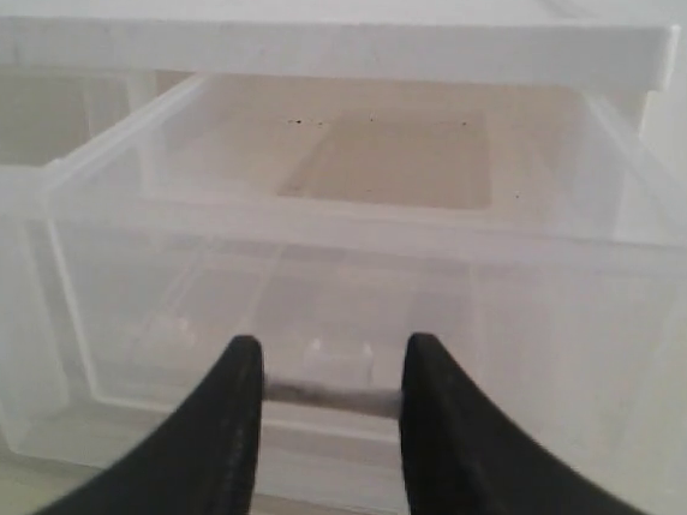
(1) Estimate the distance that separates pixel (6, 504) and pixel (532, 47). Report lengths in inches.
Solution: Best guess: 12.9 inches.
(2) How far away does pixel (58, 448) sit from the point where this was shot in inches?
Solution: 13.2 inches from the camera.
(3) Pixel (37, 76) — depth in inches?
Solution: 8.7 inches.
